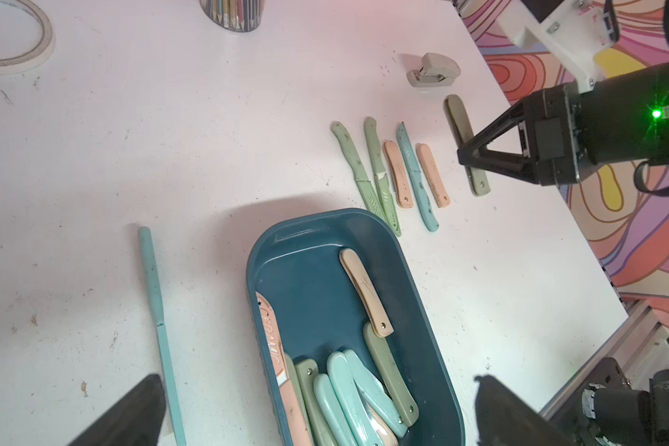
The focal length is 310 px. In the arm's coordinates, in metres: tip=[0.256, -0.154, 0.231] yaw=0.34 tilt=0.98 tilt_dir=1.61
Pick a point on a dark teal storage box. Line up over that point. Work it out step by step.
Dark teal storage box: pixel (294, 268)
Spot straight below the gripper: (217, 383)
Error right in the picture ≈ 0.066 m
Error up in the picture ≈ 0.102 m
Picture right, in the arm's axes = (cos(yaw), sin(yaw)) = (cos(0.34), sin(0.34)) = (0.943, 0.333)
Picture up, in the arm's axes = (-sin(yaw), cos(yaw)) = (-0.333, 0.943)
Move = error right × picture right + error up × picture up = 0.066 × (0.943, 0.333) + 0.102 × (-0.333, 0.943) = (0.028, 0.118) m
New position = tip + move = (0.256, -0.154) + (0.028, 0.118) = (0.284, -0.036) m
Distance to move = √(0.028² + 0.118²) = 0.121 m
Lined up to begin with (within 0.02 m)? 0.121 ≥ 0.02, so no
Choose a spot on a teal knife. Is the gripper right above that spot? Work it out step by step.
Teal knife: pixel (412, 163)
Spot straight below the gripper: (217, 383)
Error right in the picture ≈ 0.242 m
Error up in the picture ≈ 0.269 m
Picture right, in the arm's axes = (cos(yaw), sin(yaw)) = (cos(0.34), sin(0.34)) = (0.943, 0.333)
Picture up, in the arm's axes = (-sin(yaw), cos(yaw)) = (-0.333, 0.943)
Move = error right × picture right + error up × picture up = 0.242 × (0.943, 0.333) + 0.269 × (-0.333, 0.943) = (0.139, 0.334) m
New position = tip + move = (0.256, -0.154) + (0.139, 0.334) = (0.395, 0.180) m
Distance to move = √(0.139² + 0.334²) = 0.362 m
Lined up (within 0.02 m)? 0.362 ≥ 0.02, so no
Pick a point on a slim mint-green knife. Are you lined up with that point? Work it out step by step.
Slim mint-green knife: pixel (337, 128)
Spot straight below the gripper: (217, 383)
Error right in the picture ≈ 0.121 m
Error up in the picture ≈ 0.291 m
Picture right, in the arm's axes = (cos(yaw), sin(yaw)) = (cos(0.34), sin(0.34)) = (0.943, 0.333)
Picture up, in the arm's axes = (-sin(yaw), cos(yaw)) = (-0.333, 0.943)
Move = error right × picture right + error up × picture up = 0.121 × (0.943, 0.333) + 0.291 × (-0.333, 0.943) = (0.017, 0.315) m
New position = tip + move = (0.256, -0.154) + (0.017, 0.315) = (0.273, 0.161) m
Distance to move = √(0.017² + 0.315²) = 0.315 m
Lined up (within 0.02 m)? 0.315 ≥ 0.02, so no
